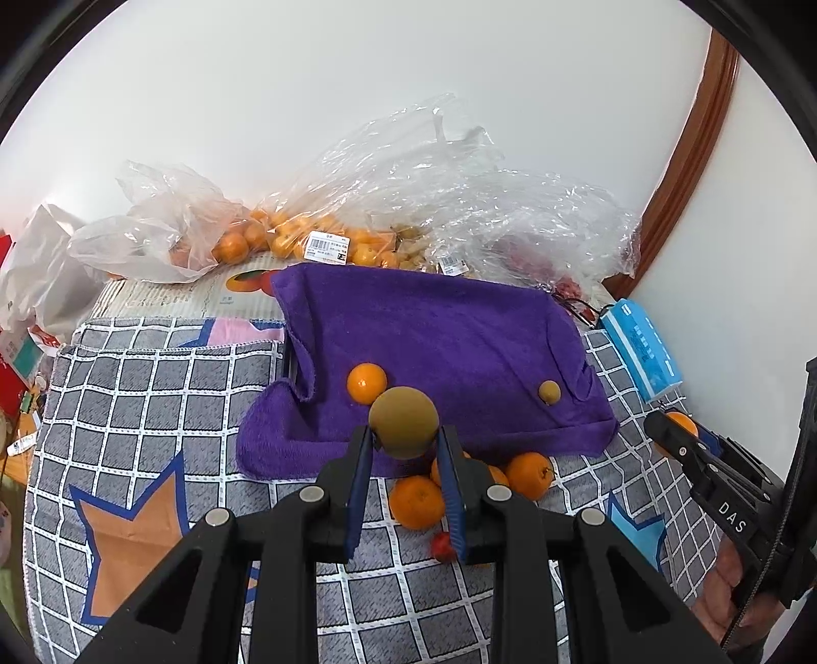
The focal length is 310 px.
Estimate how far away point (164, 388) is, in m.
0.223
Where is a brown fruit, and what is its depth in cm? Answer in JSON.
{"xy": [404, 422], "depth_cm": 11.2}
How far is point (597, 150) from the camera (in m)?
0.381
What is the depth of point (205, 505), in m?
0.174
